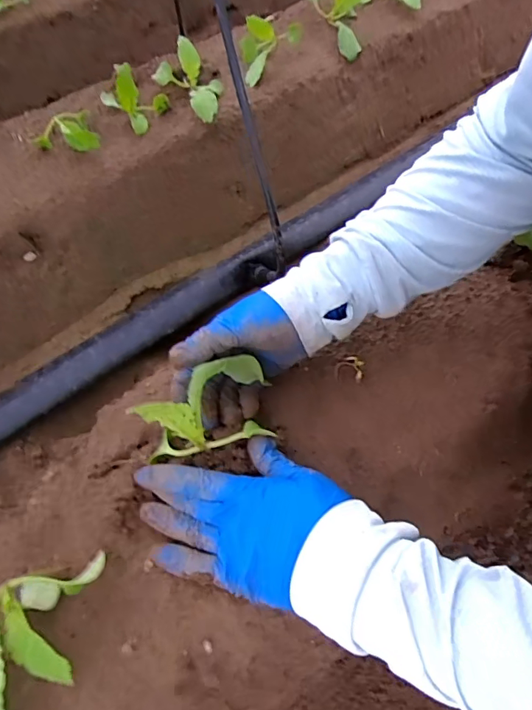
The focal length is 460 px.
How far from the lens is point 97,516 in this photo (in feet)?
1.141

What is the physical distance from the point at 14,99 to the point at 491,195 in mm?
870

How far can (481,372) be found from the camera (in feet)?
1.290

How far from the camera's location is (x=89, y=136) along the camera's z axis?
555 millimetres

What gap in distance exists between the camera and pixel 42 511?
35.4 cm

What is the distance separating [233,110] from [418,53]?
36.0 centimetres

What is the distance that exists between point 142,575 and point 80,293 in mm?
394

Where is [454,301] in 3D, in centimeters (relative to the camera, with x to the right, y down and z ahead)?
(18.1, -5.1, 44.3)

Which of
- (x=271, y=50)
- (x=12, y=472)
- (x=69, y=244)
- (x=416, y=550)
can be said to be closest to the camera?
(x=416, y=550)

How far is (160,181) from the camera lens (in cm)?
59.9

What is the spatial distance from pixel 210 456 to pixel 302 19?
0.761 meters

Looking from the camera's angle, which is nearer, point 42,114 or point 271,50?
point 42,114

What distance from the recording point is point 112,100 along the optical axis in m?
0.619

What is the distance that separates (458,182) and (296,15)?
642mm

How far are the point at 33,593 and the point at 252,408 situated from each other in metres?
0.197

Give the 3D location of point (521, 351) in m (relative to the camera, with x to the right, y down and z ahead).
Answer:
(0.226, -0.003, 0.407)

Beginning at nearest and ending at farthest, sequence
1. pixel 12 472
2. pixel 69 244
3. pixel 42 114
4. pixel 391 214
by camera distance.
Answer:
1. pixel 391 214
2. pixel 12 472
3. pixel 69 244
4. pixel 42 114

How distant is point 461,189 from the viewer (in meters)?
0.326

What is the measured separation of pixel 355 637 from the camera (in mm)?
245

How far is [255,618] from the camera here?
313 mm

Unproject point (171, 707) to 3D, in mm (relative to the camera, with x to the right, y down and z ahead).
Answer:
(-59, 220, 288)

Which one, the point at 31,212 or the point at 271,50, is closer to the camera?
the point at 31,212

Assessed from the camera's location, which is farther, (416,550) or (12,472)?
(12,472)
